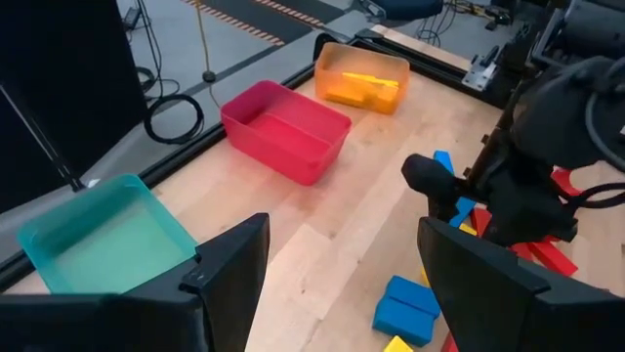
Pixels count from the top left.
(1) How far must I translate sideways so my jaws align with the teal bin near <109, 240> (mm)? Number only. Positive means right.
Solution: -268
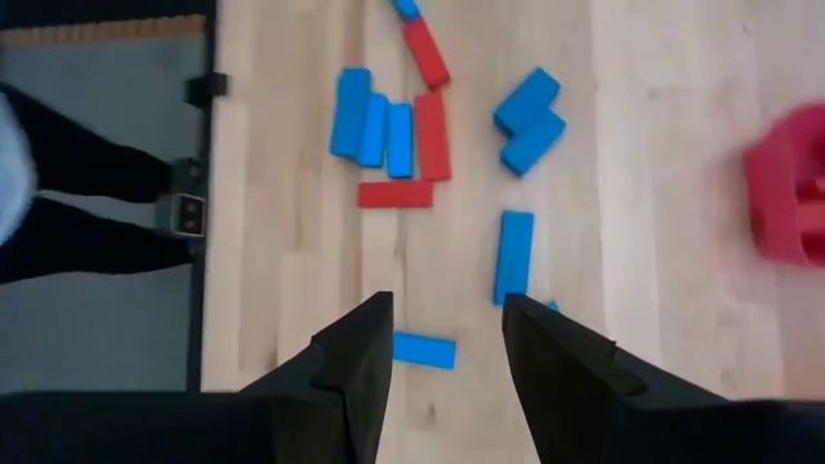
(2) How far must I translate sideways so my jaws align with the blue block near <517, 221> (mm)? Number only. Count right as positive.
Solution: 85
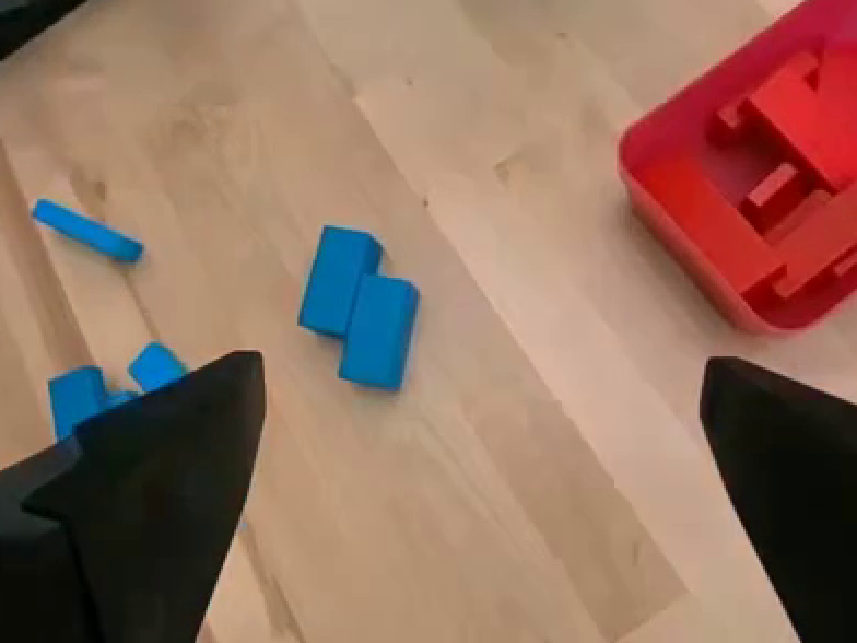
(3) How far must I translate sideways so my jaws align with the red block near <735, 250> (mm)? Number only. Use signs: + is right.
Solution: 139
